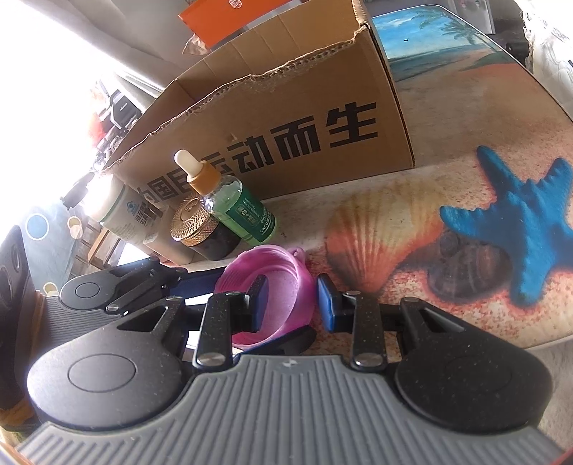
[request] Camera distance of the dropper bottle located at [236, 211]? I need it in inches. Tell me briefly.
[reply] Somewhere near 7.5 in.
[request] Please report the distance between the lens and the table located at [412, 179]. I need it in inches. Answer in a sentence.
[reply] I'd estimate 7.1 in.
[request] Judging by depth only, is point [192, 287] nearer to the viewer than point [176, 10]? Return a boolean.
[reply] true
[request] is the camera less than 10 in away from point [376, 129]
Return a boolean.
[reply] true
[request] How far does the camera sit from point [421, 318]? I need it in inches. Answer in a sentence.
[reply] It's about 2.9 in away.
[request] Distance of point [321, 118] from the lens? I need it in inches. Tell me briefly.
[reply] Approximately 6.3 in.
